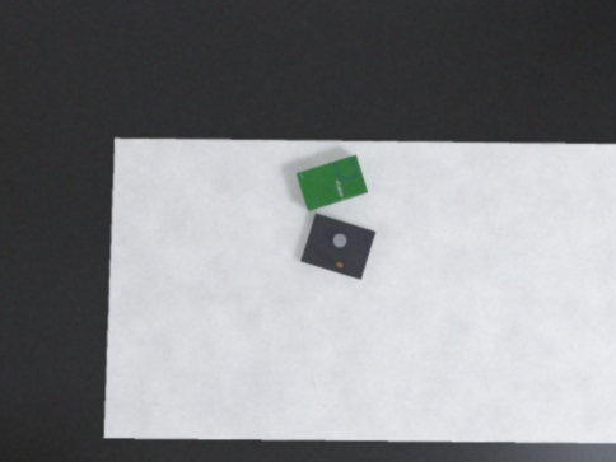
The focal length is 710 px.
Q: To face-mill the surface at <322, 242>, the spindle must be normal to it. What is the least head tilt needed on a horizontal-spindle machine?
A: Around 90°
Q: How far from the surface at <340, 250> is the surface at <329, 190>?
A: Around 101 mm
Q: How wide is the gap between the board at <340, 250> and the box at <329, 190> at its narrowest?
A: Around 7 mm
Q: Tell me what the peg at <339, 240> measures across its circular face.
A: Around 22 mm
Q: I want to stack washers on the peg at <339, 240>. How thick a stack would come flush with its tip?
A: Around 14 mm
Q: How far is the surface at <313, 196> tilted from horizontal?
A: Around 0°
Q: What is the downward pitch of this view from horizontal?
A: Around 83°
